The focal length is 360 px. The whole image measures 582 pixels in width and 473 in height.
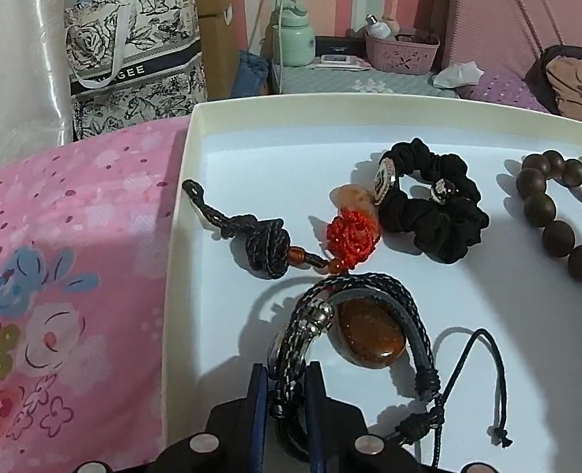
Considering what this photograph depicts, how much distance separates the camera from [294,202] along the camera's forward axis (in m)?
0.177

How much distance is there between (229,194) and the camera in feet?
0.592

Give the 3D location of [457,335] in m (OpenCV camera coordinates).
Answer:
(0.070, 0.039, 0.136)

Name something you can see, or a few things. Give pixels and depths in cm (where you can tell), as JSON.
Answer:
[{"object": "patterned tote bag", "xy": [134, 63], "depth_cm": 52.2}, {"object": "red knot charm", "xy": [353, 237], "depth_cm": 15.1}, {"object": "brown stone pendant", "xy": [370, 335], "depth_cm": 12.8}, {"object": "black braided cord bracelet", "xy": [409, 317]}, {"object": "black scrunchie", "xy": [438, 211], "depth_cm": 15.1}]

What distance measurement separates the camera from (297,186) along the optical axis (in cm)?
18.4

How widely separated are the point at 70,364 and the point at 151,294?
0.155ft

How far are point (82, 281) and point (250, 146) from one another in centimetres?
11.3

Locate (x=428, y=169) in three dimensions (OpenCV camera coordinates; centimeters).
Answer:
(7.1, -3.6, 17.8)

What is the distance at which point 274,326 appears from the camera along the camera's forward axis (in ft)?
0.458

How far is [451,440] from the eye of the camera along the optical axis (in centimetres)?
11.1

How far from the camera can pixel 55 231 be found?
157mm

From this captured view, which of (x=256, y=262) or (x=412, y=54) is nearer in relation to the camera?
(x=256, y=262)

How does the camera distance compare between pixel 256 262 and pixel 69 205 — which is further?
pixel 69 205

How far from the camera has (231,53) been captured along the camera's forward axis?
831 mm

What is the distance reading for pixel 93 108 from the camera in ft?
1.893

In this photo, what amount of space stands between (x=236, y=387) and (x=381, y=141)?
0.154 meters

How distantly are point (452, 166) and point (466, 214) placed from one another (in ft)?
0.102

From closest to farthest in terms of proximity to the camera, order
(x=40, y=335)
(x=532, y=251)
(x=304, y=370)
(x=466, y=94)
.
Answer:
(x=304, y=370) < (x=40, y=335) < (x=532, y=251) < (x=466, y=94)
